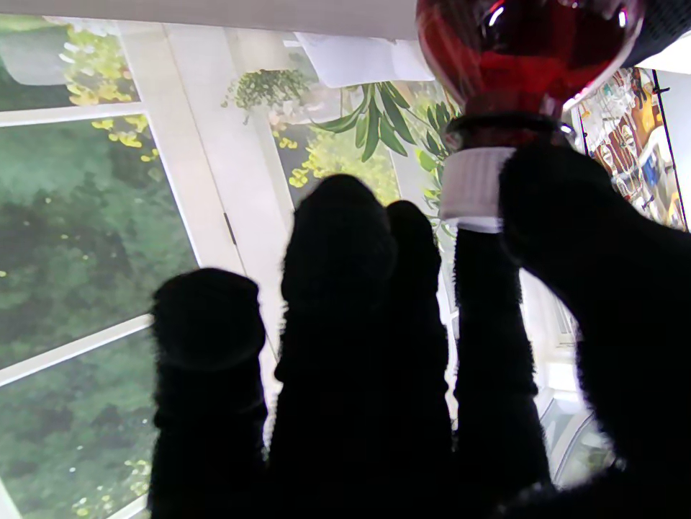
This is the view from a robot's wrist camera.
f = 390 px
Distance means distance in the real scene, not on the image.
The direct distance between the point at (484, 65) and the point at (90, 491) works out to 19.0 inches.
Measured from the camera, the point at (546, 85) is 3.7 inches away.
Of the two, the point at (90, 491) and the point at (217, 65), the farther is the point at (217, 65).
The Euclidean distance from the point at (42, 254) to the point at (217, 65) measures 10.5 inches.
distance from the point at (265, 231) to the point at (546, 85) is roughly 17.1 inches
